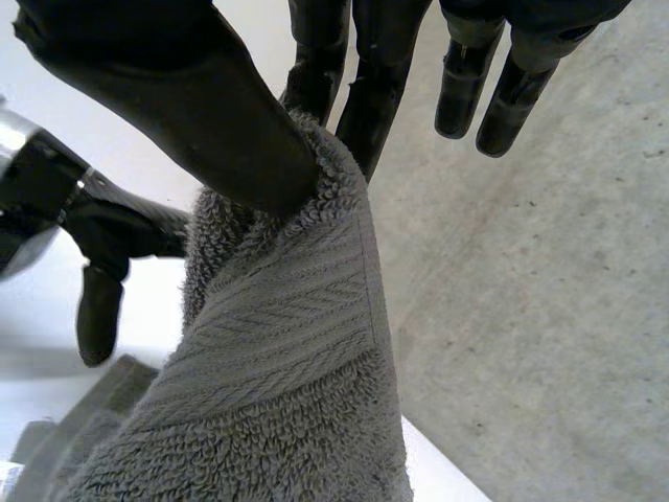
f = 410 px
<question>Which has more distance from the camera: the surface at [373, 204] or the surface at [499, 396]? Answer in a sentence.</question>
<answer>My answer is the surface at [373, 204].</answer>
<question>If you measured straight from the surface at [603, 115] to the surface at [637, 251] with a ruler, what would you get? Answer in a sentence.</question>
<answer>It's about 0.223m.</answer>
<question>Camera-to-surface at [603, 115] range? Answer in a sentence.</question>
<answer>It's about 0.649m away.</answer>
<question>From where this photo was taken, how far away is the surface at [637, 251]? Answer in a sentence.</question>
<answer>It's about 0.596m away.</answer>
<question>Estimate how far from the lens the surface at [664, 230] is. Answer in a sentence.</question>
<answer>It's about 0.583m away.</answer>
<question>What's the as-the-crow-flies distance from the surface at [373, 204] to the surface at [562, 77]? Answer in a sentence.</question>
<answer>My estimate is 0.395m.</answer>
<question>Estimate the camera's range to the surface at [562, 77]. Tell me briefly.</question>
<answer>Approximately 0.692m.</answer>
<question>distance camera the surface at [441, 424]
Tell me briefly.</question>
<answer>0.694m from the camera.</answer>
